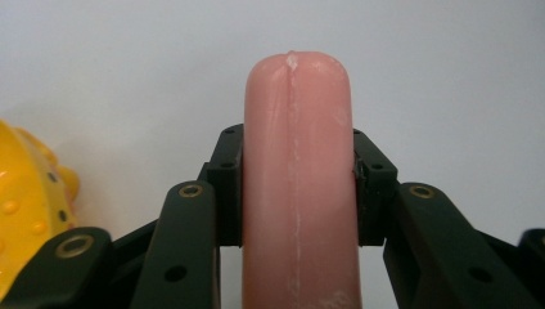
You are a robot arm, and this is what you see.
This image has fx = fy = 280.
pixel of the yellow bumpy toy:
column 30, row 206
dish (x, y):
not in view
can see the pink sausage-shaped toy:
yes
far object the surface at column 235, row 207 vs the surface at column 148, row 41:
surface at column 148, row 41
